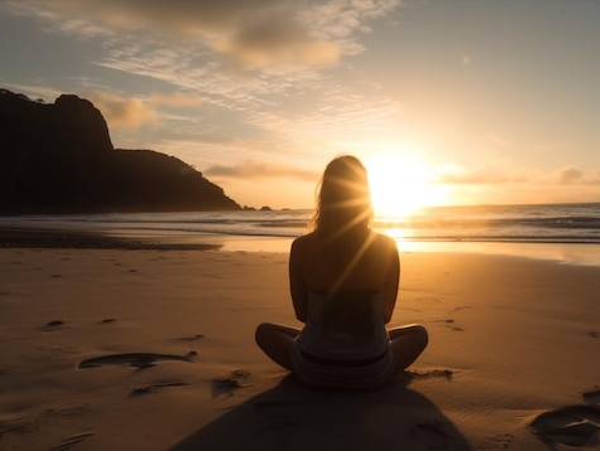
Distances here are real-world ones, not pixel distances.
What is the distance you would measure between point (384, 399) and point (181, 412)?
51.3 inches

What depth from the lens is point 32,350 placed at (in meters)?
4.46

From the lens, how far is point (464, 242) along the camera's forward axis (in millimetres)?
19288

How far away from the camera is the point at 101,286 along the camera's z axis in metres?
7.94

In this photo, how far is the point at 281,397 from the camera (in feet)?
11.1

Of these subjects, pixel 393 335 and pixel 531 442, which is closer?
pixel 531 442

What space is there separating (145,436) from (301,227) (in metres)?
30.8

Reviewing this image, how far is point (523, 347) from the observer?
15.0ft

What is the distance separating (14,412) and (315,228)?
2.16m

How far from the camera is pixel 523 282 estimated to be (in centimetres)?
861

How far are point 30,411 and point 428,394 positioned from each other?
2.52 m

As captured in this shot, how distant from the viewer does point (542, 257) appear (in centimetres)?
1303

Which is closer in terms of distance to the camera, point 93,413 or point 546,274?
point 93,413

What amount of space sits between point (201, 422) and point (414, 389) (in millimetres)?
1482

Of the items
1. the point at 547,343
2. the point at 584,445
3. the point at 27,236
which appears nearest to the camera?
the point at 584,445

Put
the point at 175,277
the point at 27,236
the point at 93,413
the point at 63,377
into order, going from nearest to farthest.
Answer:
the point at 93,413, the point at 63,377, the point at 175,277, the point at 27,236

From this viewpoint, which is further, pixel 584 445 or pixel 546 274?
pixel 546 274

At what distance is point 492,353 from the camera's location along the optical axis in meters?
4.36

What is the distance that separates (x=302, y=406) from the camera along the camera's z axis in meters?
3.25

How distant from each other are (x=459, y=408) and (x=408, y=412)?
35cm

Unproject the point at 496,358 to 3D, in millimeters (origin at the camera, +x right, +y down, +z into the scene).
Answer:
(1685, 1140, 4225)

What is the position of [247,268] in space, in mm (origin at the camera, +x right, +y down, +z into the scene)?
(-1080, 899, 10538)

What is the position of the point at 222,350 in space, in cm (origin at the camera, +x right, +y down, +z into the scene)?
(-69, 111, 453)
